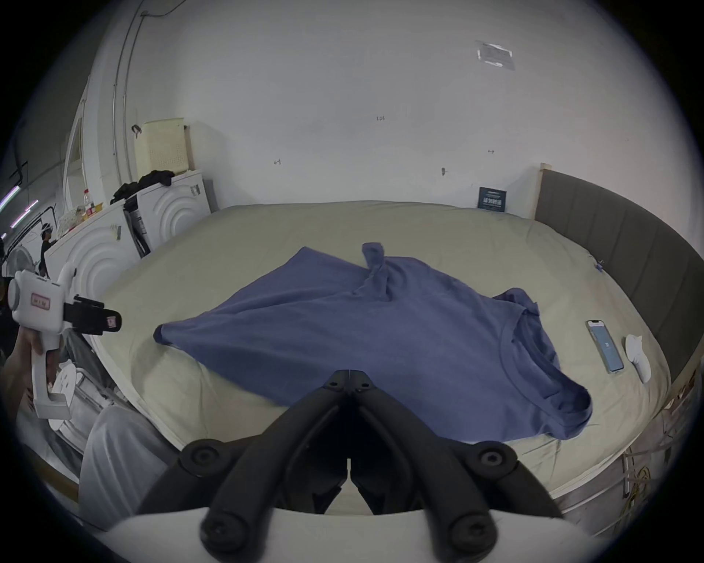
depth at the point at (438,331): 30 cm
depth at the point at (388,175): 103 cm
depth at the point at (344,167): 105 cm
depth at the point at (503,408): 18 cm
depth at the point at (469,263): 46 cm
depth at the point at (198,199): 111 cm
